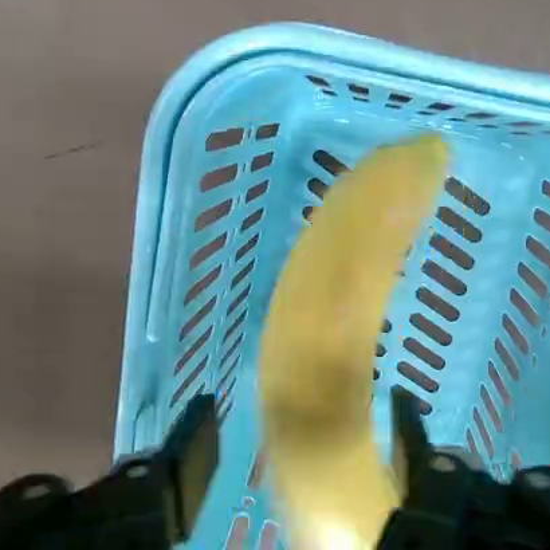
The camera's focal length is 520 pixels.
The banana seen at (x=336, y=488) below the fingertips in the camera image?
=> Yes.
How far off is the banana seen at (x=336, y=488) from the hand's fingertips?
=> Around 2.8 centimeters to the banana seen at (x=336, y=488).
